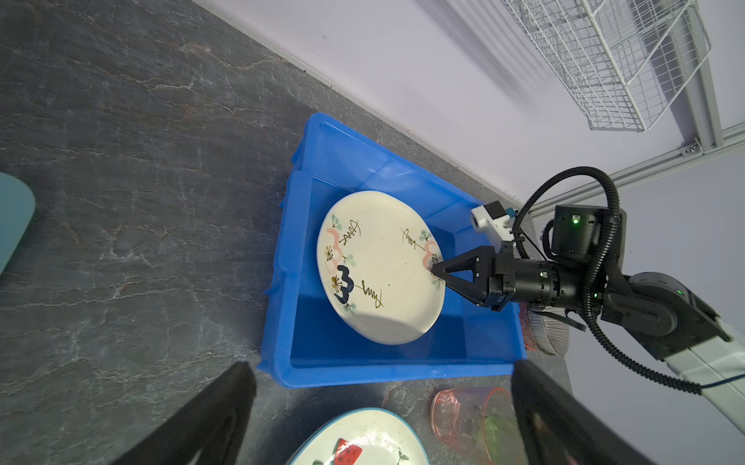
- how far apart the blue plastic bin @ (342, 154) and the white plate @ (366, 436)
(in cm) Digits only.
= 30.2
